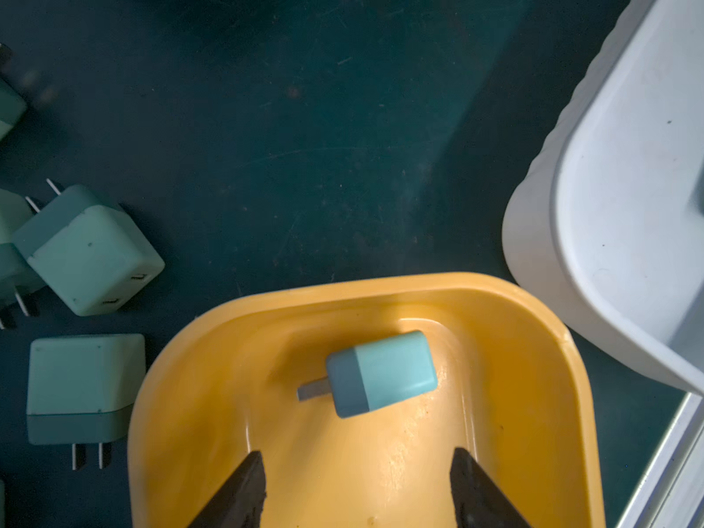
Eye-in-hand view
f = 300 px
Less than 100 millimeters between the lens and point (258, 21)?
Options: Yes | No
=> No
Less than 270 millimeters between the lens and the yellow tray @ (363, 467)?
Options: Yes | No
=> Yes
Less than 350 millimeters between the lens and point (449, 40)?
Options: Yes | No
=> Yes
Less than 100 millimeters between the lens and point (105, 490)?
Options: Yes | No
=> No
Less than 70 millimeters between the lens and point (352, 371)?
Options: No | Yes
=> No
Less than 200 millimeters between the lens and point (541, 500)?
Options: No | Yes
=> Yes
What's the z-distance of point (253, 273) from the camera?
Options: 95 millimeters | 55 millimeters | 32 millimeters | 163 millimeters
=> 163 millimeters
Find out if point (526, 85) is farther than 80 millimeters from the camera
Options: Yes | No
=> Yes
